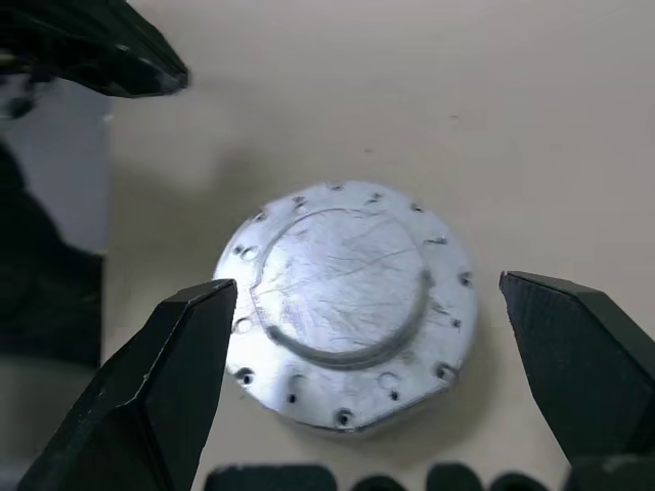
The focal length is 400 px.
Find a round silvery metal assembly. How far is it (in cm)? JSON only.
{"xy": [353, 327], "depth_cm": 13.2}
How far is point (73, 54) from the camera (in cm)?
12.8
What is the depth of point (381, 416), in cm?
12.3
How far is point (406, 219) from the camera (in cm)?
15.1
